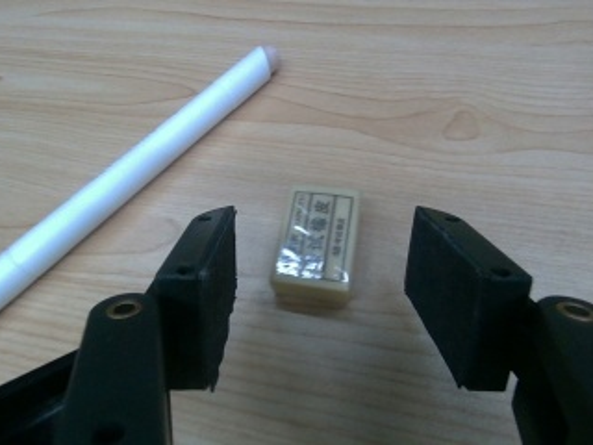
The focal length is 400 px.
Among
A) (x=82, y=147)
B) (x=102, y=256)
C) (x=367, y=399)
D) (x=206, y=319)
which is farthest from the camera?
(x=82, y=147)

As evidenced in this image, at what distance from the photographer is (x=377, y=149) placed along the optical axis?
0.144m

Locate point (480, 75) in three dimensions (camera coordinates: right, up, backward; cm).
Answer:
(7.1, 5.7, -15.7)

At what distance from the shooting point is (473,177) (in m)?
0.135

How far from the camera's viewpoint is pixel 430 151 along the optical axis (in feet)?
0.465

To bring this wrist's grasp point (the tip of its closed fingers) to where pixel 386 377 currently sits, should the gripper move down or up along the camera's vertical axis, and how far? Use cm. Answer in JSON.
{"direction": "down", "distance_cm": 3.5}

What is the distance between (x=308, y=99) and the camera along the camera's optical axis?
0.519ft

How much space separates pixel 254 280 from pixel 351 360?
0.036 m

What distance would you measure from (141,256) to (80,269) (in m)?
0.021

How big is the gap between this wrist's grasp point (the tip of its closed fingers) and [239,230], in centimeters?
3.1

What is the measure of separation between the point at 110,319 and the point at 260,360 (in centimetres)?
5.7

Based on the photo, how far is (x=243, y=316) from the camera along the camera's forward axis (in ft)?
0.388

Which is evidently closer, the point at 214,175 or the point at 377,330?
the point at 377,330

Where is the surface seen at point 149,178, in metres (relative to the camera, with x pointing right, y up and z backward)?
(-0.052, 0.015, -0.141)

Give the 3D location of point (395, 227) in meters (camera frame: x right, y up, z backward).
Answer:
(0.031, -0.001, -0.129)

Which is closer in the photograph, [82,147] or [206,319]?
[206,319]

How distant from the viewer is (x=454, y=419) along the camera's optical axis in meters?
0.101

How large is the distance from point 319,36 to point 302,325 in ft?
0.417

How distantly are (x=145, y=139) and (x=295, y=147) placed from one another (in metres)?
0.053

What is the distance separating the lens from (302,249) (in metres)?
0.113

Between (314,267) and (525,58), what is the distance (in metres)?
0.124

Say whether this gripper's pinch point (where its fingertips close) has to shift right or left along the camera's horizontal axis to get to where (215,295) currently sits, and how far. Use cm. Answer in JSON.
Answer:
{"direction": "left", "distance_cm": 2.1}

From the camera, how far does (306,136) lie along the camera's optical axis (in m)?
0.149

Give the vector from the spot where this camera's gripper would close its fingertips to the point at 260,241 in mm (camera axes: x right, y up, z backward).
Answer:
(-17, 0, -17)

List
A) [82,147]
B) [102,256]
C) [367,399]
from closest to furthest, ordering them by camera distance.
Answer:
[367,399], [102,256], [82,147]

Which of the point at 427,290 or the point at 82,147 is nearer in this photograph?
the point at 427,290

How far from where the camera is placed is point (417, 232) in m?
0.093
